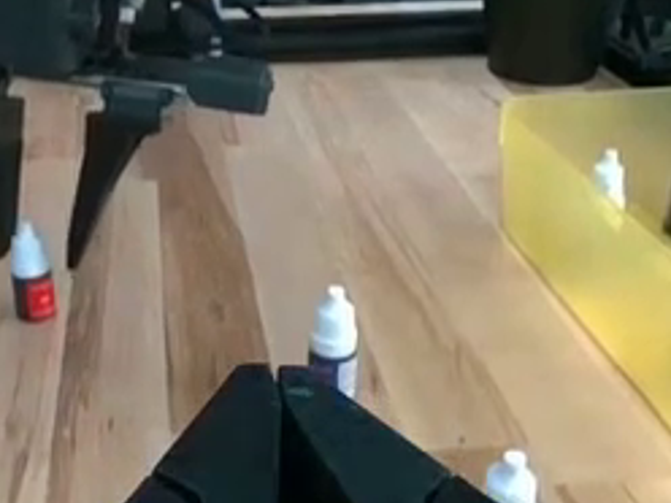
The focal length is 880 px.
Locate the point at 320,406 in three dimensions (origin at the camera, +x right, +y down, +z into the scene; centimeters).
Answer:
(-0.2, 1.6, 9.2)

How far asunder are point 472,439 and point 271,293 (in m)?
0.124

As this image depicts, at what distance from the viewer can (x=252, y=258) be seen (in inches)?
17.57

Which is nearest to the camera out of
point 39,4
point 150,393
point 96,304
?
point 39,4

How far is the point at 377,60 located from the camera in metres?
0.743

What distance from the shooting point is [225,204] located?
498 millimetres

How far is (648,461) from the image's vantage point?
337 millimetres

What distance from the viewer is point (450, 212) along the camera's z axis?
0.500 m

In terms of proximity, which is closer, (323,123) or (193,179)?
(193,179)

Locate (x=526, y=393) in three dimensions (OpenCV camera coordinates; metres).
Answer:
(0.073, 0.056, 0.366)

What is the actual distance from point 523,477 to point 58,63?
20.1cm

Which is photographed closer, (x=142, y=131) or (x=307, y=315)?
(x=142, y=131)

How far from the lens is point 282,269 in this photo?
1.434 feet

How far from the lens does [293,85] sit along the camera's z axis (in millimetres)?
682

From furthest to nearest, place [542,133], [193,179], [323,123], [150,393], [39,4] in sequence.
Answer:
1. [323,123]
2. [193,179]
3. [542,133]
4. [150,393]
5. [39,4]

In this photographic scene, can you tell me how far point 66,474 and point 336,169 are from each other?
0.289m

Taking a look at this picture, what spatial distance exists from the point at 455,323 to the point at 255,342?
9.0 cm

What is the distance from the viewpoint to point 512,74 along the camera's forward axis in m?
0.719

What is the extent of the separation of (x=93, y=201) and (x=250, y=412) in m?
0.293

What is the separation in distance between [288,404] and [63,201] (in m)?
0.431

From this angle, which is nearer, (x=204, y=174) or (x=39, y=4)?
(x=39, y=4)

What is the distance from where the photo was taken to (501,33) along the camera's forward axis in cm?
71.3

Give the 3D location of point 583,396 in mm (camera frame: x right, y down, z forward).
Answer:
(95, 57, 367)
